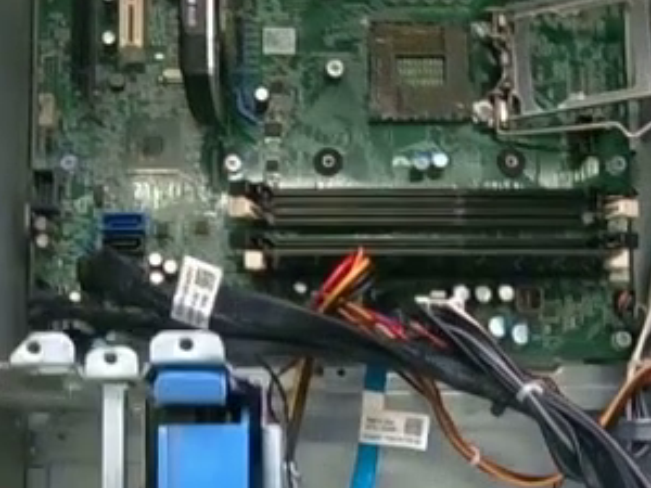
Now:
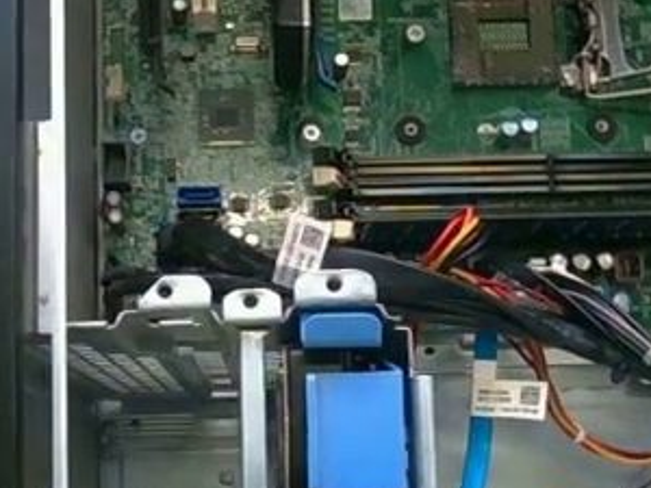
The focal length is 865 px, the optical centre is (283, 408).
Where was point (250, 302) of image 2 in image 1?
[110, 359]
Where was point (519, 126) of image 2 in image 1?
[431, 161]
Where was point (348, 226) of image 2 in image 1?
[258, 257]
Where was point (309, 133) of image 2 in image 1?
[230, 163]
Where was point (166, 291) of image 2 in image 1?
[35, 348]
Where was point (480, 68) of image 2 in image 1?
[396, 102]
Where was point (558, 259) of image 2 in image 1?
[461, 291]
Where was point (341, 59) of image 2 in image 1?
[261, 94]
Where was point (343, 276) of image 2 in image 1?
[194, 338]
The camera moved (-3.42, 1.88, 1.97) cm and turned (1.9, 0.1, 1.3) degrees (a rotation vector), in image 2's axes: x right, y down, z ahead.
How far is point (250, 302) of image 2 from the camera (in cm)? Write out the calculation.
In image 1: (110, 359)
Lens distortion: small
Without the rotation = (110, 359) rotated by (-1.9, -0.1, -1.3) degrees = (108, 392)
Shift in x = 108 - 250 = -142 px
Pixels from centre = 108 - 283 = -175 px
Depth = (focal length · move right - pixels from centre · move ahead) / shift = (865 · (-3.42) - (-175) · 1.97) / (-142) = (-2958.3 - (-344.75)) / (-142) = -2613.55 / (-142) = 18.4 cm
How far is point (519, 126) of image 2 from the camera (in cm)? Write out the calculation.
In image 1: (431, 161)
Lens distortion: small
Without the rotation = (431, 161) rotated by (-1.9, -0.1, -1.3) degrees = (423, 189)
Shift in x = 423 - 519 = -96 px
Pixels from centre = 423 - 283 = 140 px
Depth = (focal length · move right - pixels from centre · move ahead) / shift = (865 · (-3.42) - 140 · 1.97) / (-96) = (-2958.3 - 275.8) / (-96) = -3234.1 / (-96) = 33.7 cm
